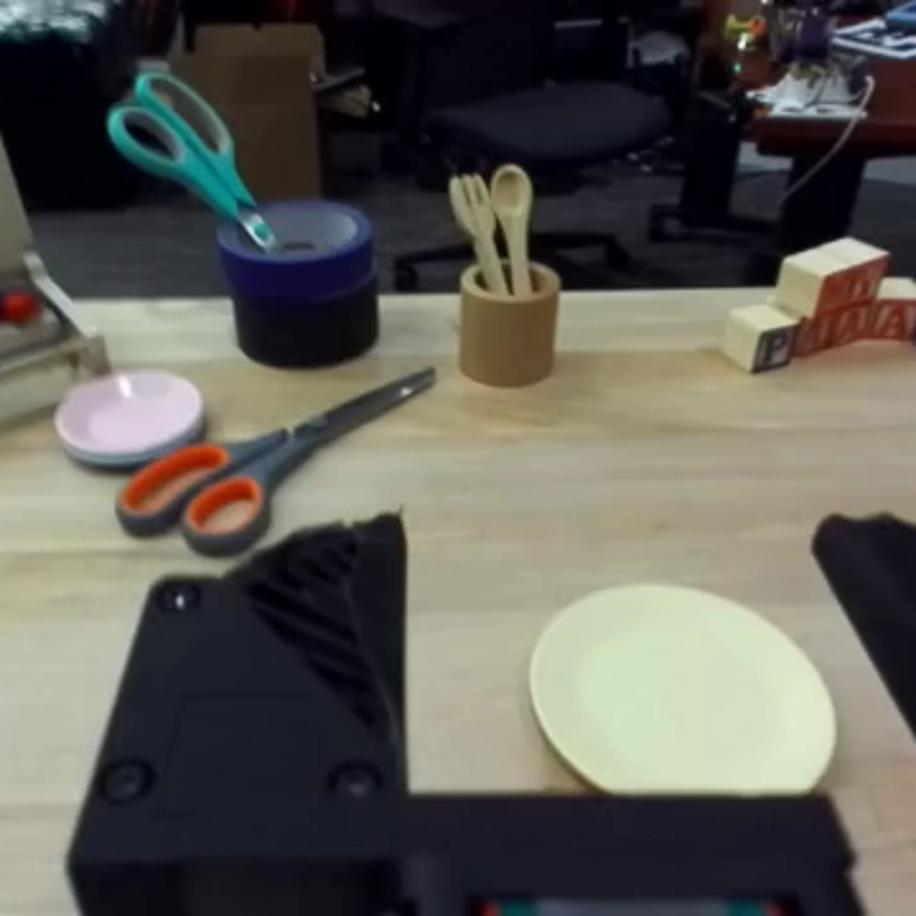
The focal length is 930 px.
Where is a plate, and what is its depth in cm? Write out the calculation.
Pixel: (683, 703)
Opposite edges: (530, 689), (825, 689)
Size in the image = 825 - 530 = 295 px
True size ≈ 11.7 cm
Depth = focal length × true size / size in the image = 930 × 11.7 / 295 = 36.9 cm
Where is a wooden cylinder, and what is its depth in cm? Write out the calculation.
Pixel: (507, 321)
Opposite edges: (462, 323), (556, 327)
Size in the image = √((556 - 462)² + (327 - 323)²) = 94 px
True size ≈ 5.6 cm
Depth = focal length × true size / size in the image = 930 × 5.6 / 94 = 55.4 cm
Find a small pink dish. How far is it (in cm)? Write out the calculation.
Pixel: (123, 418)
Opposite edges: (57, 416), (202, 416)
Size in the image = 202 - 57 = 145 px
True size ≈ 8.0 cm
Depth = focal length × true size / size in the image = 930 × 8.0 / 145 = 51.3 cm
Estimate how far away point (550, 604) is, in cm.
41.4
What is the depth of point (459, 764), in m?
0.347
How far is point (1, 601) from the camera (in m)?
0.420
